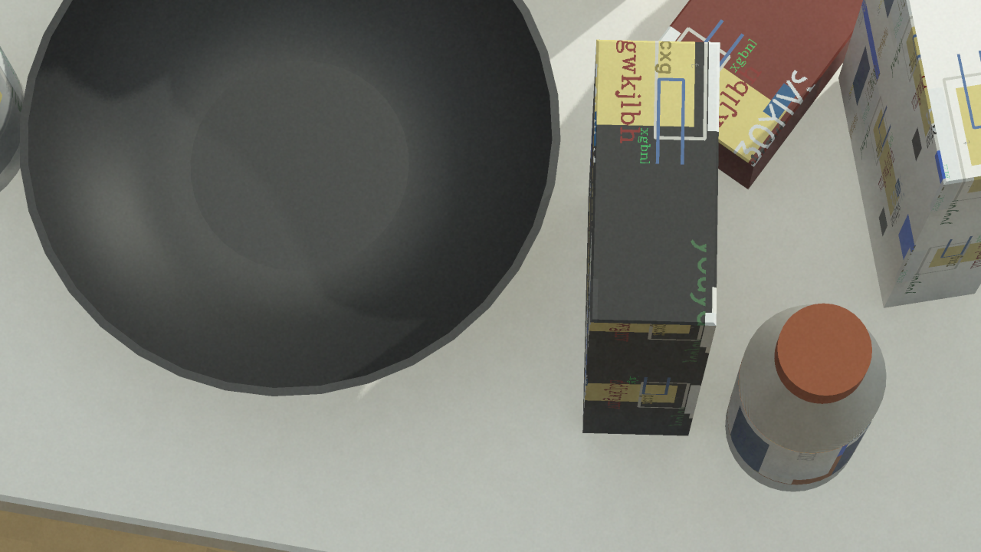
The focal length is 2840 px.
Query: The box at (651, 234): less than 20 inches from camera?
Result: No.
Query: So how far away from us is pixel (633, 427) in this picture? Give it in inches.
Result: 39.7 inches.
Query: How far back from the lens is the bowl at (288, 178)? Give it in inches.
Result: 41.1 inches.
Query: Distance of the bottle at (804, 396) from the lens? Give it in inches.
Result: 35.6 inches.
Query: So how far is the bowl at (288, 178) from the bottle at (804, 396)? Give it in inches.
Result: 9.3 inches.
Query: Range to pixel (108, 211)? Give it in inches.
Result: 40.5 inches.
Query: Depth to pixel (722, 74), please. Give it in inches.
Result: 40.3 inches.
